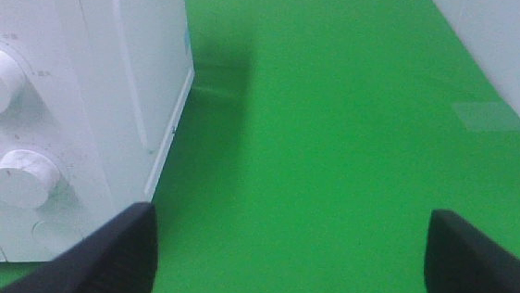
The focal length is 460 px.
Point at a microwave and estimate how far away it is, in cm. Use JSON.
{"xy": [97, 62], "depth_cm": 29.6}
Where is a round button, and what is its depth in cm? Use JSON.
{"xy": [30, 176], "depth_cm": 28.7}
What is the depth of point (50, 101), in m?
0.28
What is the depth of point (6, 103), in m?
0.26
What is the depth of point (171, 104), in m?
0.48
